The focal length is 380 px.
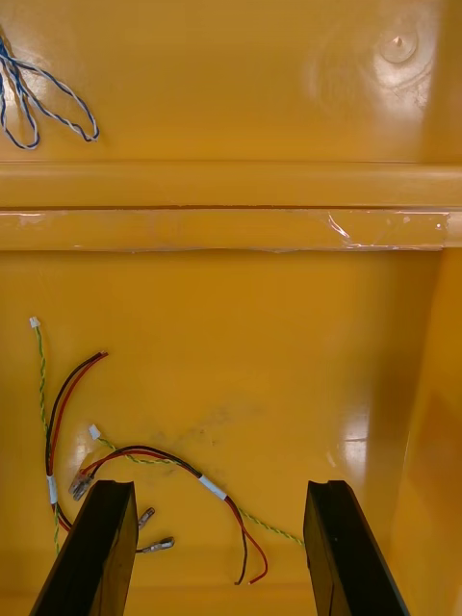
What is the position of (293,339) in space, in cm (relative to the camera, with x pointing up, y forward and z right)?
(-1.9, 23.2, 4.3)

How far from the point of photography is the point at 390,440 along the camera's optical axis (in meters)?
0.257

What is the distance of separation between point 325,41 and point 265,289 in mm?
128

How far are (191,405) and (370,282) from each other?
0.436ft

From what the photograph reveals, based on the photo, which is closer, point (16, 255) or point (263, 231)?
point (263, 231)

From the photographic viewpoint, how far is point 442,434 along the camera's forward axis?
0.734 feet

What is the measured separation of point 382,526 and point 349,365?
0.140 meters

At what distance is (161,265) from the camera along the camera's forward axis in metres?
0.214

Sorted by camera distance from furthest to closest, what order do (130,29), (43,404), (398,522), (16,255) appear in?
1. (398,522)
2. (43,404)
3. (16,255)
4. (130,29)

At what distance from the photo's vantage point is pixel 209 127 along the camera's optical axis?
19.3 centimetres

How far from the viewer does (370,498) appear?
10.68 inches

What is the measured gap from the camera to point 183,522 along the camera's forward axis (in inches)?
10.63

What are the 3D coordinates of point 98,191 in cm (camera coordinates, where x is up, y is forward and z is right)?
(4.3, 14.0, -4.6)

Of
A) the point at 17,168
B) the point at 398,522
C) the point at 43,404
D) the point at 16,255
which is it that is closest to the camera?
the point at 17,168

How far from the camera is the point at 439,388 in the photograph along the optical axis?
22.6cm

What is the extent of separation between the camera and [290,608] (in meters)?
0.286

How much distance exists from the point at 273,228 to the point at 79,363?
0.150m

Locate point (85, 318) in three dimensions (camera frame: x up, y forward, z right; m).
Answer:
(-0.006, 0.222, -0.080)

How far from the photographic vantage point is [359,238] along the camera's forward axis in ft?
0.487

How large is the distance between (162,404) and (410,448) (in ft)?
0.557

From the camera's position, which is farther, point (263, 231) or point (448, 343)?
point (448, 343)

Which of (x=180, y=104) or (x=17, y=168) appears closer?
(x=17, y=168)

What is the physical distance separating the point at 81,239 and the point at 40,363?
0.118 metres
